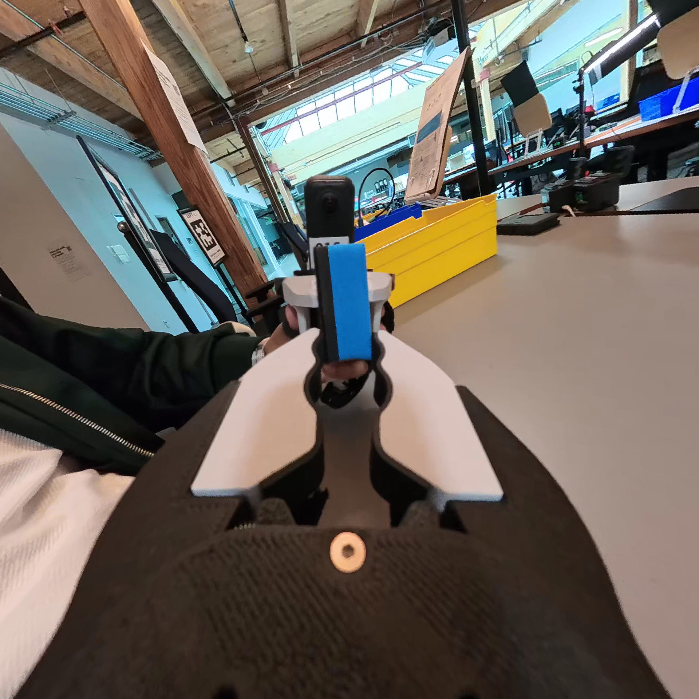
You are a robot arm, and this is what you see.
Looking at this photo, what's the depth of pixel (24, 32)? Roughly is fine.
256 cm
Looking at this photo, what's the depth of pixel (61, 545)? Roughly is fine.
18 cm
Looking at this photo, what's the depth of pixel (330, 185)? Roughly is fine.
25 cm
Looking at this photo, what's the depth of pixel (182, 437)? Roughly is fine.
8 cm
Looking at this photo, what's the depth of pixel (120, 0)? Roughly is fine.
136 cm
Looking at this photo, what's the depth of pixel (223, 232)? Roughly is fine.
173 cm
